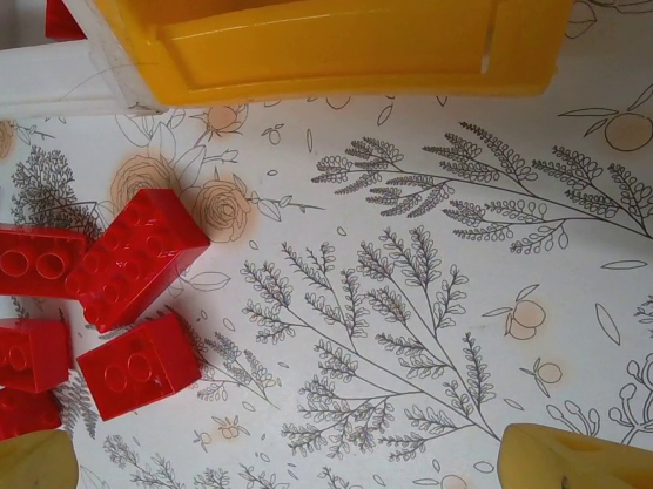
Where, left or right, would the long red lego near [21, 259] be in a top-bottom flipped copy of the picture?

left

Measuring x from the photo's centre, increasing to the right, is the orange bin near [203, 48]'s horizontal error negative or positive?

negative

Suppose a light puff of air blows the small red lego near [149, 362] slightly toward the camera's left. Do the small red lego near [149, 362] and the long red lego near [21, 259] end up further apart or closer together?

closer together

